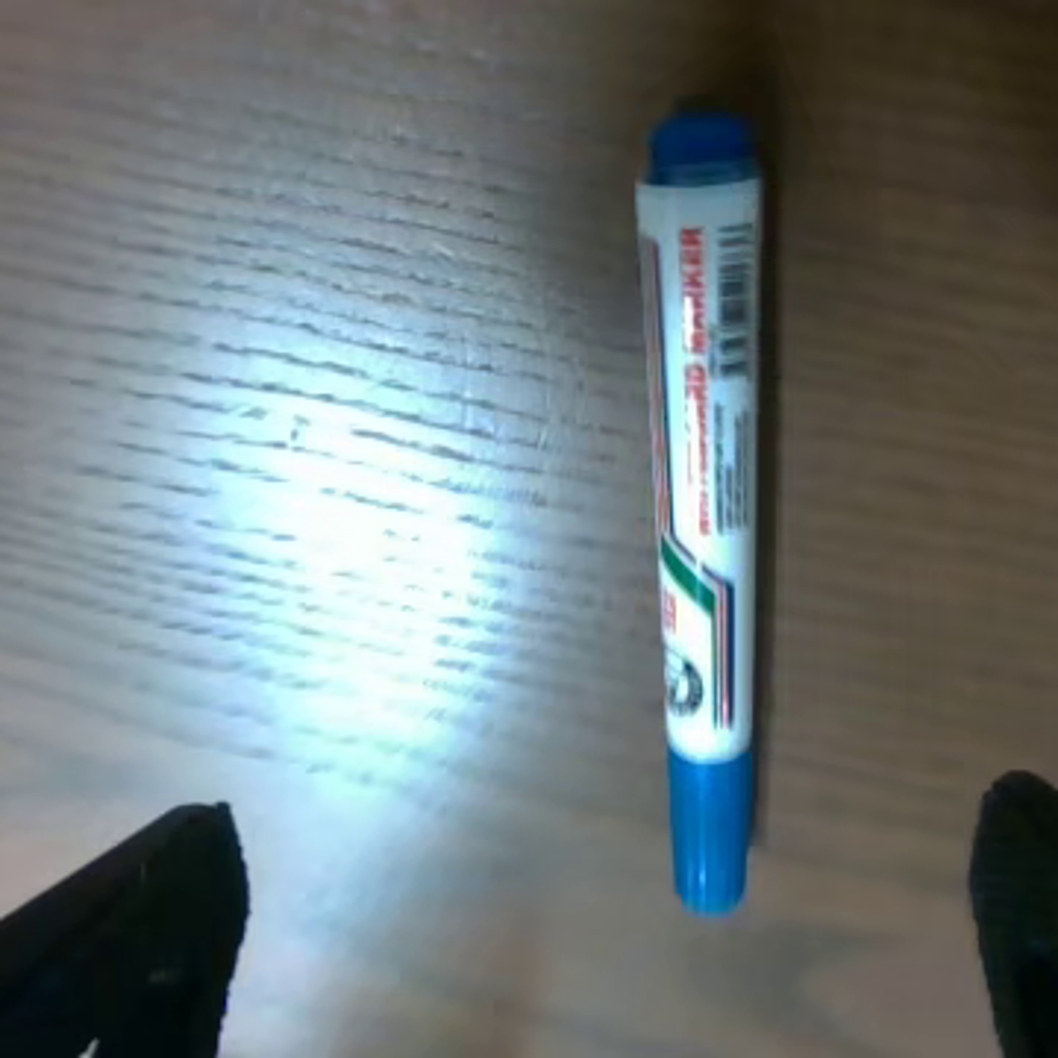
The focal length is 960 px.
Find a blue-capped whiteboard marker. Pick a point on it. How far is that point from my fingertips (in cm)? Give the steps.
Where the fingertips would meet: at (577, 875), depth ≈ 9.5 cm
Blue-capped whiteboard marker: at (700, 192), depth ≈ 11.9 cm
Forward = object depth - fingertip depth = 11.9 - 9.5 = 2.4 cm
Right of the fingertips ≈ 1.5 cm
Down from the fingertips ≈ -7.6 cm
Total distance = √(forward² + right² + down²) = √(2.4² + 1.5² + (-7.6)²) = 8.1 cm
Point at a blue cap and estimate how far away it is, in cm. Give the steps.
Location: (709, 789)
Edges: (671, 831), (750, 831)
Apparent size = 750 - 671 = 79 px
True size ≈ 1.4 cm
Distance = focal length × true size / apparent size = 960 × 1.4 / 79 = 17.0 cm
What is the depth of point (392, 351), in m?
0.149
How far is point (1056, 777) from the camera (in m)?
0.176
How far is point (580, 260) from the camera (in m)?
0.140
